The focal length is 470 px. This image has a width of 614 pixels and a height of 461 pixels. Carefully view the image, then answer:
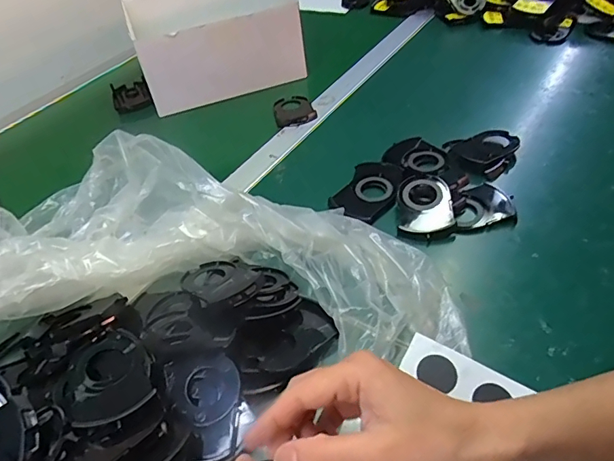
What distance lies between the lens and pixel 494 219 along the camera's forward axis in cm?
49.2

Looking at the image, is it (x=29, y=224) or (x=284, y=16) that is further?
(x=284, y=16)

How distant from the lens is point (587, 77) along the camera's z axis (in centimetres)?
64.9

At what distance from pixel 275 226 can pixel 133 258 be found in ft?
0.442

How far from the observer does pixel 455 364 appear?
1.175 feet

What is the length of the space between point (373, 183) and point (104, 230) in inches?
11.43

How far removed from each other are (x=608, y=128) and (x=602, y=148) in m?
0.043

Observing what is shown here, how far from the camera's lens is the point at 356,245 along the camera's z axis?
444 millimetres

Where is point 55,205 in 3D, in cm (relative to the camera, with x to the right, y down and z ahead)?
(-28.2, -2.8, 52.7)

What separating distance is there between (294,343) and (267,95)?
0.454 m

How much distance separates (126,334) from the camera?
1.272 feet

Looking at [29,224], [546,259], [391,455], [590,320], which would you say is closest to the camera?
[391,455]

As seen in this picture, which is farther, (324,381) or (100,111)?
(100,111)

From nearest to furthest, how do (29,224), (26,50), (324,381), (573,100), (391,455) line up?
(391,455), (324,381), (29,224), (573,100), (26,50)

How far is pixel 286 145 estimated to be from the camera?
0.621 meters

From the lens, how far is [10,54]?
1.029 meters

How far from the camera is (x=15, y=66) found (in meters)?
1.043

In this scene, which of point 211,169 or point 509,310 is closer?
point 509,310

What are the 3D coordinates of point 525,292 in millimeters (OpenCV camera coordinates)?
(196, 56, 424)

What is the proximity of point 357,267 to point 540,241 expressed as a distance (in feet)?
0.629

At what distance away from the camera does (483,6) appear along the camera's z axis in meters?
0.801

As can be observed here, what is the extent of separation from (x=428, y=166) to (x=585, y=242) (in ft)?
0.603

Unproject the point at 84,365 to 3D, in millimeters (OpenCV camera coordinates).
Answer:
(-171, 104, 362)
